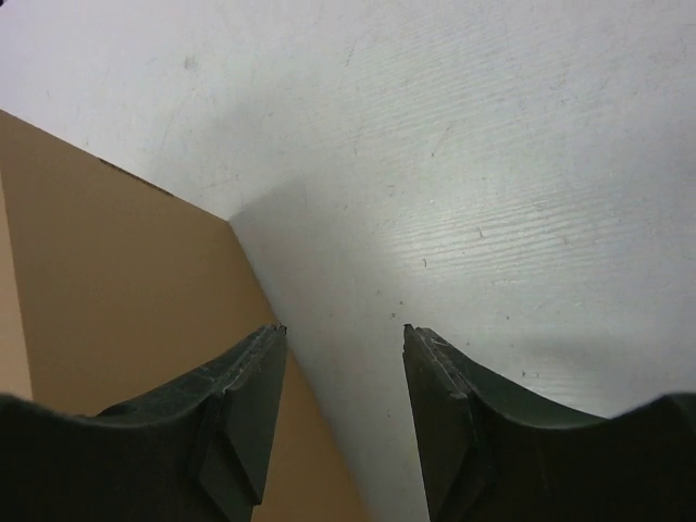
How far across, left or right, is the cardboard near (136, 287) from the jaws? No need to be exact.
4in to the left.
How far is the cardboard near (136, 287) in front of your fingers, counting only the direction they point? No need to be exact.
2in.
